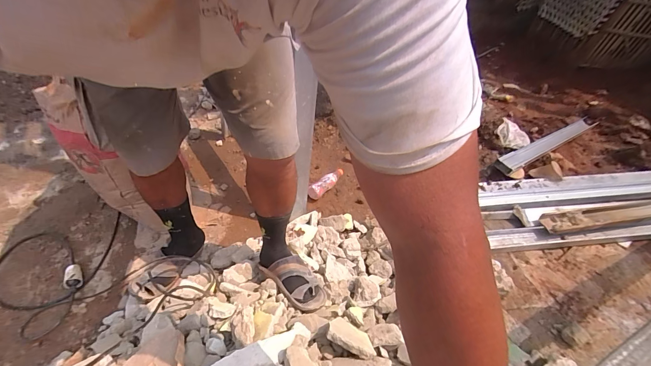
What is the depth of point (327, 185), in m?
1.22
